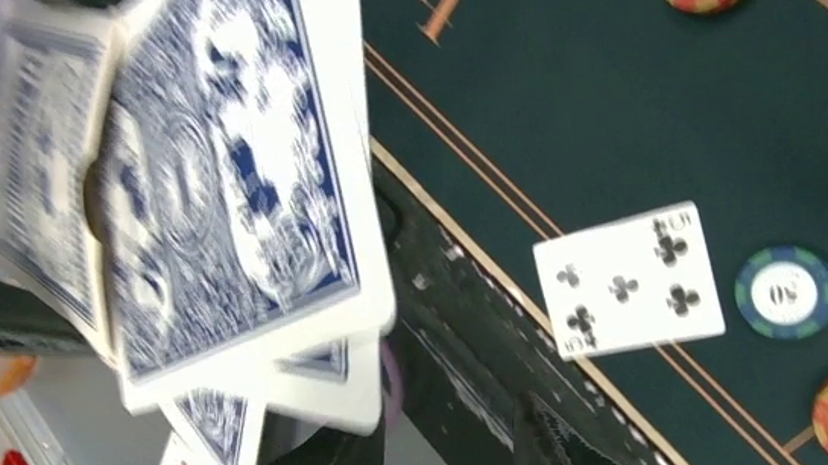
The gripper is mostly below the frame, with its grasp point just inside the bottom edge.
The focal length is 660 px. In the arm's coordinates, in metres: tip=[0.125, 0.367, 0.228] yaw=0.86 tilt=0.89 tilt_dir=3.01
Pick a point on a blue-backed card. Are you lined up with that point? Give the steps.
Blue-backed card: at (55, 44)
Where the gripper would land if lowered straight down: (687, 341)
Gap right in the picture ≈ -0.053 m
Gap up in the picture ≈ 0.082 m
Picture right, in the arm's axes = (cos(yaw), sin(yaw)) = (cos(0.86), sin(0.86)) = (0.652, 0.758)
Picture up, in the arm's axes = (-sin(yaw), cos(yaw)) = (-0.758, 0.652)
Move = gap right * picture right + gap up * picture up = -0.053 * (0.652, 0.758) + 0.082 * (-0.758, 0.652) = (-0.097, 0.013) m
New position = tip + move = (0.125, 0.367) + (-0.097, 0.013) = (0.028, 0.380) m
Length of the move = sqrt((-0.097)^2 + 0.013^2) = 0.098 m
Lined up (within 0.02 m)? 0.098 >= 0.02, so no
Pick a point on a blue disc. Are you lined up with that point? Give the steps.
Blue disc: at (784, 287)
Where the gripper would land if lowered straight down: (687, 341)
Gap right in the picture ≈ 0.043 m
Gap up in the picture ≈ 0.028 m
Picture right, in the arm's axes = (cos(yaw), sin(yaw)) = (cos(0.86), sin(0.86)) = (0.652, 0.758)
Picture up, in the arm's axes = (-sin(yaw), cos(yaw)) = (-0.758, 0.652)
Move = gap right * picture right + gap up * picture up = 0.043 * (0.652, 0.758) + 0.028 * (-0.758, 0.652) = (0.007, 0.051) m
New position = tip + move = (0.125, 0.367) + (0.007, 0.051) = (0.132, 0.418) m
Length of the move = sqrt(0.007^2 + 0.051^2) = 0.051 m
Lined up (within 0.02 m)? 0.051 >= 0.02, so no
